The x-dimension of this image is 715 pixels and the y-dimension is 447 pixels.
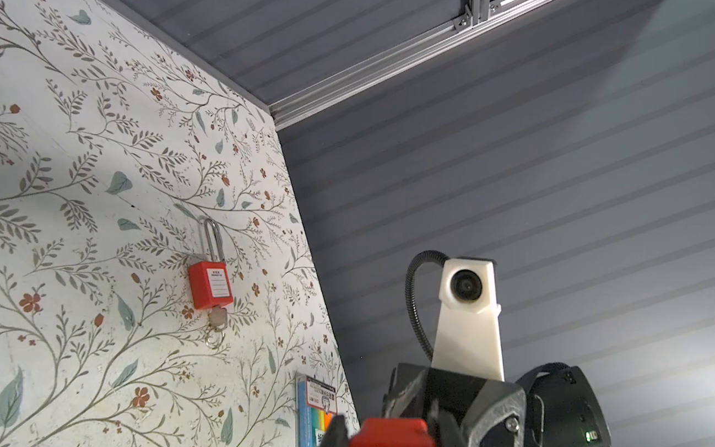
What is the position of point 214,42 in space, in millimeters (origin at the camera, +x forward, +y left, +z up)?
(603, 221, 264)

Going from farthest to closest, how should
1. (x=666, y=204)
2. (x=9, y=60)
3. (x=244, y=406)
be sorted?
1. (x=666, y=204)
2. (x=244, y=406)
3. (x=9, y=60)

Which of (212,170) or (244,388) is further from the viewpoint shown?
(212,170)

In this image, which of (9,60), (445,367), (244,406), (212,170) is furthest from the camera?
(212,170)

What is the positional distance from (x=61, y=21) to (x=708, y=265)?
3.021ft

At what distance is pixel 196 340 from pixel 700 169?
798 millimetres

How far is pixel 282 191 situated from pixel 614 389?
67.2 cm

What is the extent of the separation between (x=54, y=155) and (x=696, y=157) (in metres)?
0.869

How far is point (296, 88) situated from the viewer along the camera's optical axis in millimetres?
781

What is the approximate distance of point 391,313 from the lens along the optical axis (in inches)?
28.88

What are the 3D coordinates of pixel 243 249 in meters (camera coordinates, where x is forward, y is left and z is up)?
(0.525, 0.153, -0.034)

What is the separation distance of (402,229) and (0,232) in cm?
57.3

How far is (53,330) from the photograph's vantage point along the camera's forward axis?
281mm

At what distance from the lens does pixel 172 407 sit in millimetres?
346

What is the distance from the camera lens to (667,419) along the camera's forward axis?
0.577 metres

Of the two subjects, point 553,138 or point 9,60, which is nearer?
point 9,60

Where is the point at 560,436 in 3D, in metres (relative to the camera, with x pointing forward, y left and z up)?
(0.256, -0.147, -0.144)

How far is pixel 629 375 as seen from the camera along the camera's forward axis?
0.598m

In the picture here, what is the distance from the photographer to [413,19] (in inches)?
26.51

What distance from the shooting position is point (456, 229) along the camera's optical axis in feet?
2.312

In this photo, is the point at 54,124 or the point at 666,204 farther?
the point at 666,204

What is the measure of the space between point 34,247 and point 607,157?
773mm

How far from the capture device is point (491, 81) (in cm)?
70.2
